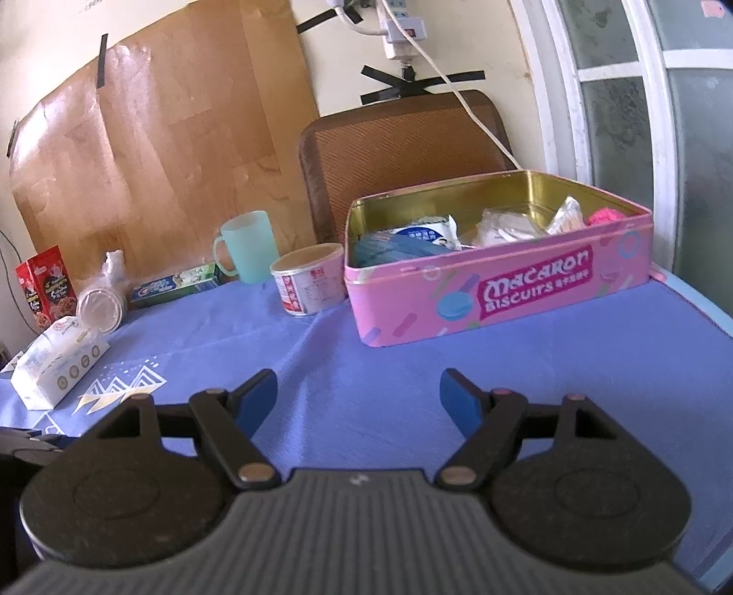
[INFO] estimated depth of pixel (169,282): 57 centimeters.
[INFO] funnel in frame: N.
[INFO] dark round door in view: N.
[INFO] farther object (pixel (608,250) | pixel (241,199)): Pixel (241,199).
